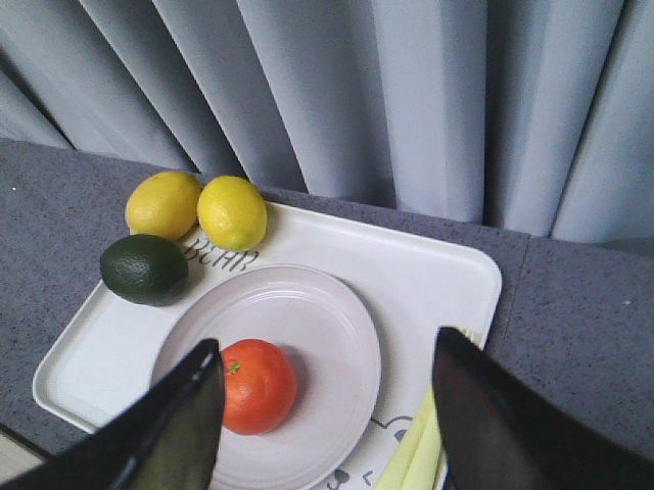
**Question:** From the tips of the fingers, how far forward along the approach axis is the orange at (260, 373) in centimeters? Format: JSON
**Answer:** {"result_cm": 20.6}

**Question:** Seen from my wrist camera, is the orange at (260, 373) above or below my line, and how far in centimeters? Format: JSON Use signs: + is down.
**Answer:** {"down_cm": 15.1}

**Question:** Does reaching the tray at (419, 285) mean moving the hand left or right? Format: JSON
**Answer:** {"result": "right"}

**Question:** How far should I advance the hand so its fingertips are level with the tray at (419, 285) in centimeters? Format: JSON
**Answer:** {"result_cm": 29.8}

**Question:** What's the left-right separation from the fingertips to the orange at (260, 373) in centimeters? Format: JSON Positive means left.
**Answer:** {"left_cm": 5.0}

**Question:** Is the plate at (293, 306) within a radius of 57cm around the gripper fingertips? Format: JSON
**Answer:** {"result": true}

